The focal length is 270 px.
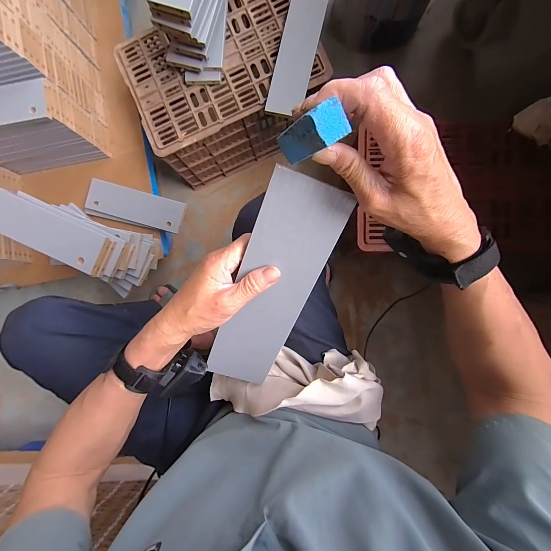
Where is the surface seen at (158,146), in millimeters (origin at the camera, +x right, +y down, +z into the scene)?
(-273, -303, 626)

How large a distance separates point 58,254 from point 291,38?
0.673 m

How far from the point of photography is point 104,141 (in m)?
0.720

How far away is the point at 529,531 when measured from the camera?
181 millimetres

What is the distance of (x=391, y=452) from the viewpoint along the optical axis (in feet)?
2.568

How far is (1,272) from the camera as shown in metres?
0.755

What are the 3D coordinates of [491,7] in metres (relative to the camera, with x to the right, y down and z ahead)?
(0.523, -0.645, 0.636)

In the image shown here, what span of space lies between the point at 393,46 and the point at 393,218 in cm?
89.9

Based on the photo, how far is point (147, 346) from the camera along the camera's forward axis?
281 mm

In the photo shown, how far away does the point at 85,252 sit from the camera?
1.709ft

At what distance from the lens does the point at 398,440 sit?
2.582 feet

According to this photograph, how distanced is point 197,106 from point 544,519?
80.7 cm

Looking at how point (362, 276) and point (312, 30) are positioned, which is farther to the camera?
point (362, 276)

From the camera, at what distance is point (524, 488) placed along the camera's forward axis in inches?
7.80

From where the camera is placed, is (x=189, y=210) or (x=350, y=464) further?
(x=189, y=210)

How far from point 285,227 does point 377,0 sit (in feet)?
2.529

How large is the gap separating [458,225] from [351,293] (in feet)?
2.073

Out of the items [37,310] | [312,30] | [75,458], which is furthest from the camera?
[312,30]

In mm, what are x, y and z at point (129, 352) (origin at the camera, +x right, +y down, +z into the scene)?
(-157, 83, 288)

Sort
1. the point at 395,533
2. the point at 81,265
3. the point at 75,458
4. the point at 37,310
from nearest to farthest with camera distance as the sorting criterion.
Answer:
1. the point at 395,533
2. the point at 75,458
3. the point at 37,310
4. the point at 81,265

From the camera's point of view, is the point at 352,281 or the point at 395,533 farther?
the point at 352,281

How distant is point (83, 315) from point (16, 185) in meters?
0.622

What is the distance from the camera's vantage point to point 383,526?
0.197 meters
